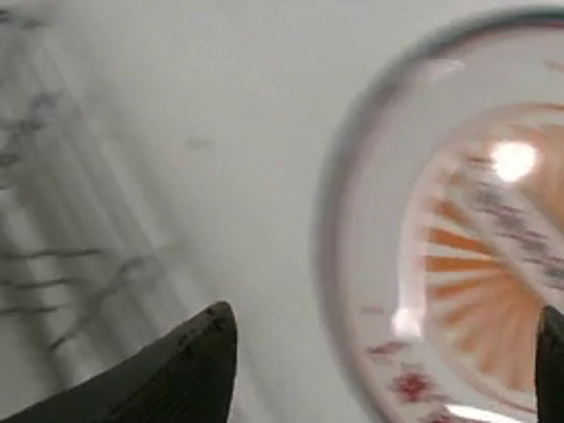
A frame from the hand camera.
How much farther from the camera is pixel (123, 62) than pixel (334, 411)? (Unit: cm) 6.7 cm.
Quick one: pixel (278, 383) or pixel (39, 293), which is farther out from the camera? Pixel (39, 293).
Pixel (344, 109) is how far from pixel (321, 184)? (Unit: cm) 3.8 cm.
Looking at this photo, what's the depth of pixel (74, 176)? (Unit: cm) 50.0 cm.
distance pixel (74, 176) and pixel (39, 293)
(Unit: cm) 8.9 cm.
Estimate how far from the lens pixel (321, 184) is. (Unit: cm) 37.7 cm.
